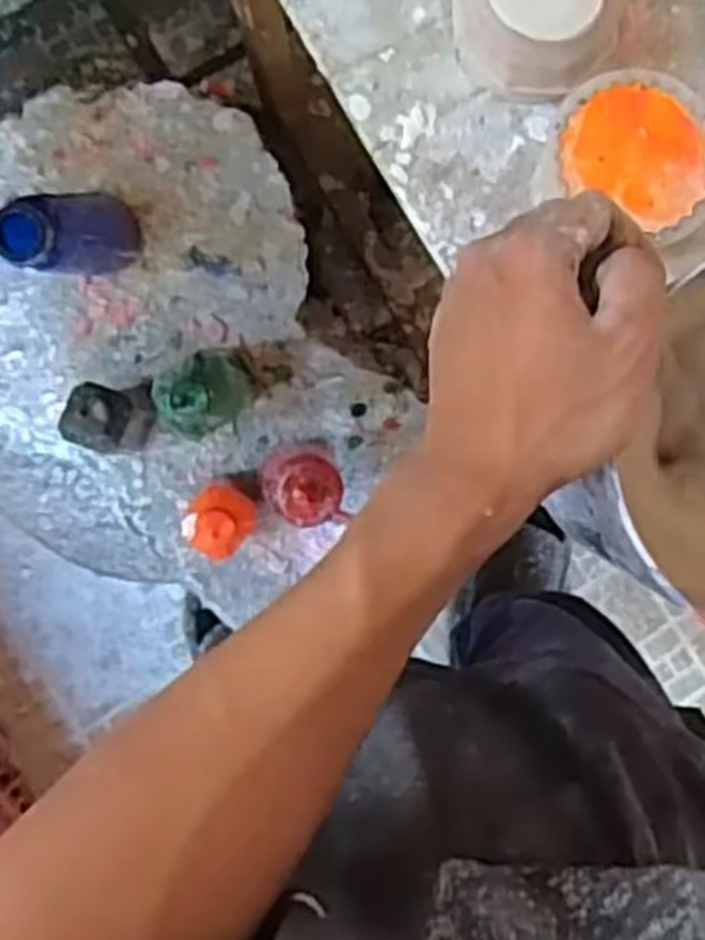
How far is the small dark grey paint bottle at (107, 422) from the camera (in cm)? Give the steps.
Endpoints: (58, 420), (156, 420)
True size ≈ 8.2 cm
Apparent size = 156 - 58 = 98 px
Focal length ≈ 1030 px
Depth = focal length · true size / apparent size = 1030 · 8.2 / 98 = 86.2 cm
